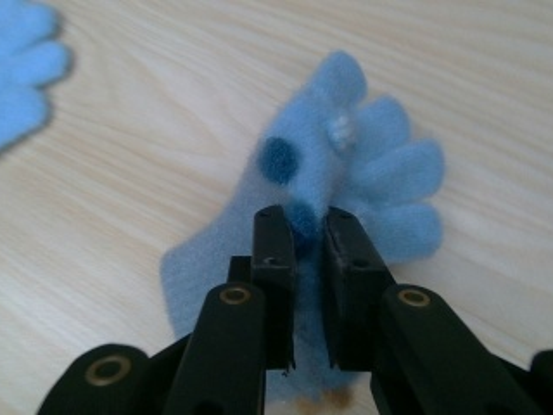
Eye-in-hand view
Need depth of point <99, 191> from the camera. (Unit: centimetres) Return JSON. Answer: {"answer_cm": 16}
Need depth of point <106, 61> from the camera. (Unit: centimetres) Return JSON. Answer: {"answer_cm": 18}
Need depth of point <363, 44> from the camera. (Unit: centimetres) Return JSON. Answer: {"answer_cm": 17}
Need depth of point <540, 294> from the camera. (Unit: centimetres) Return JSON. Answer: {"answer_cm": 15}
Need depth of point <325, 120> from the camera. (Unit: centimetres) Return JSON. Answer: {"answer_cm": 9}
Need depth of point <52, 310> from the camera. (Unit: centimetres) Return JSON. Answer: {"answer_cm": 15}
